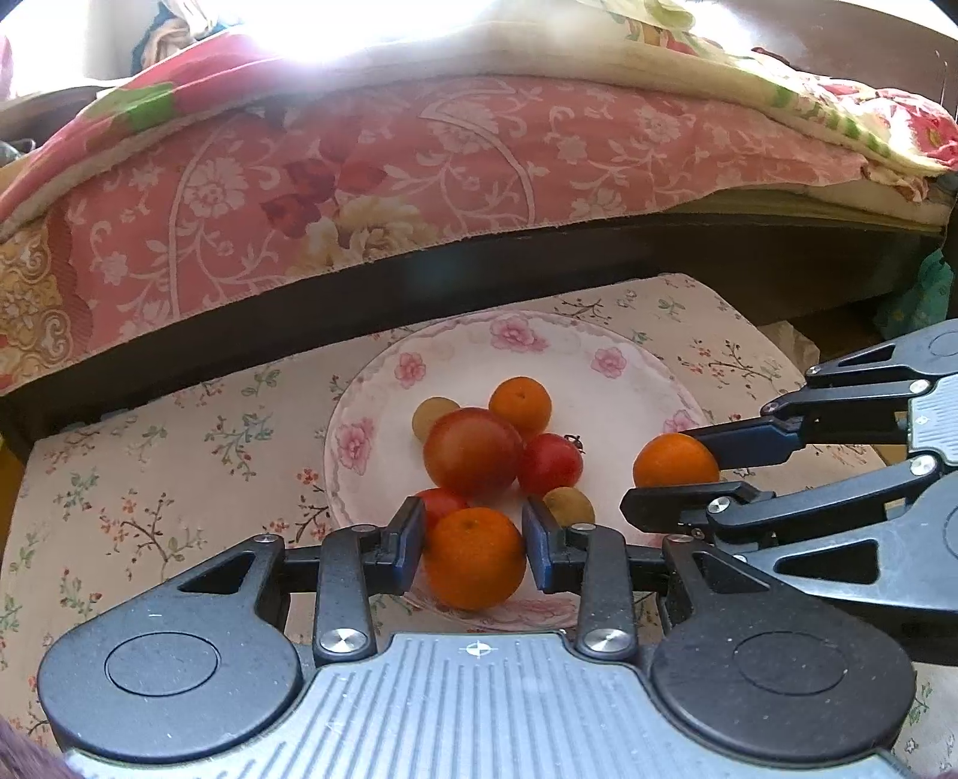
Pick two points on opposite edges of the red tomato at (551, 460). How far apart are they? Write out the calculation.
Real size ≈ 3.0 cm
Opposite edges: (518, 472), (579, 452)
Apparent size = √((579 − 518)² + (472 − 452)²) = 64 px
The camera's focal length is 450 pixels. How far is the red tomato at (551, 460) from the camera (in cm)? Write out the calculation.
Depth = focal length × real size / apparent size = 450 × 3.0 / 64 = 21.1 cm
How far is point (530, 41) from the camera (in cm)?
23.7
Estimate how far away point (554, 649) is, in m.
0.055
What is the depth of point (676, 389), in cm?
22.0
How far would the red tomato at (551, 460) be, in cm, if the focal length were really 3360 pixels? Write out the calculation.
Depth = focal length × real size / apparent size = 3360 × 3.0 / 64 = 157.5 cm
